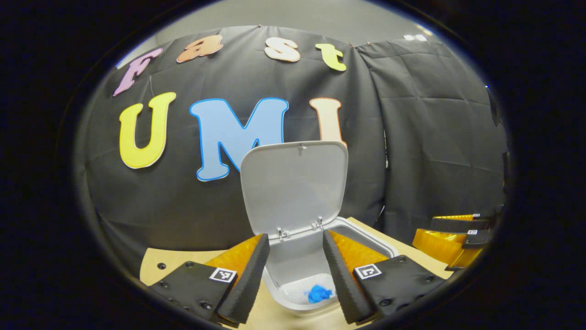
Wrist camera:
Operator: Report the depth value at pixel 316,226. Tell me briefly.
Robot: About 292 millimetres from the camera.
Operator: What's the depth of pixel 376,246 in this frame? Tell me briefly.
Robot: Its depth is about 196 millimetres.
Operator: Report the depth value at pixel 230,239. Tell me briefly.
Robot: 545 millimetres from the camera.
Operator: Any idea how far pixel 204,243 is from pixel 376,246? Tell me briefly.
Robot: About 665 millimetres.
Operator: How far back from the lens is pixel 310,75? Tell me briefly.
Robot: 603 millimetres, roughly.
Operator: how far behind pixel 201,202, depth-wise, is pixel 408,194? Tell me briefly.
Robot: Around 157 millimetres, I think.
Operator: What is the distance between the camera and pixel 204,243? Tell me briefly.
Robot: Approximately 493 millimetres.
